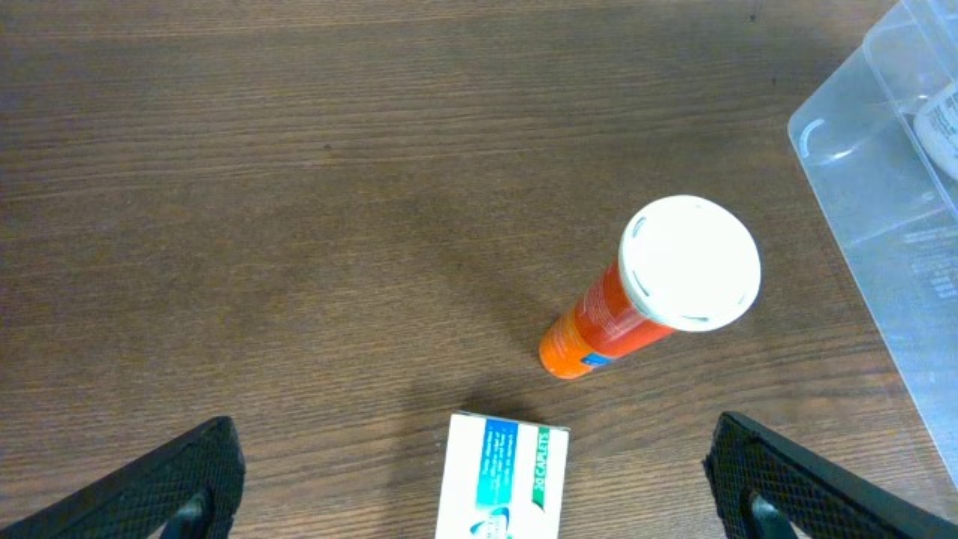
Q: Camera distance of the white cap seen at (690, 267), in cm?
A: Somewhere near 11.7 centimetres.
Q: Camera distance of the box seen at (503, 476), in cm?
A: Somewhere near 19.9 centimetres.
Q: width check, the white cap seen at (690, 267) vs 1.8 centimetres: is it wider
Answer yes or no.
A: Yes.
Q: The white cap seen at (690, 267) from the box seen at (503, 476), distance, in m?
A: It's about 0.125 metres.
